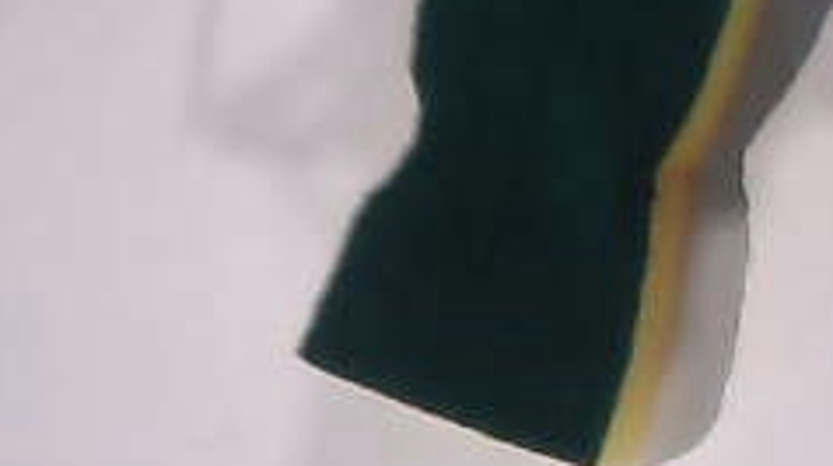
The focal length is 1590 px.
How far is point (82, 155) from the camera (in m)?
0.39
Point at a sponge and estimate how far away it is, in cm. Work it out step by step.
Pixel: (624, 40)
Edge pixels: (410, 148), (691, 224)
Span in the image = √((691 - 410)² + (224 - 148)²) = 291 px
True span ≈ 5.9 cm
Depth = focal length · true span / span in the image = 1590 · 5.9 / 291 = 32.2 cm
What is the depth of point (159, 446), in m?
0.36
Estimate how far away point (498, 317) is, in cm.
30.8
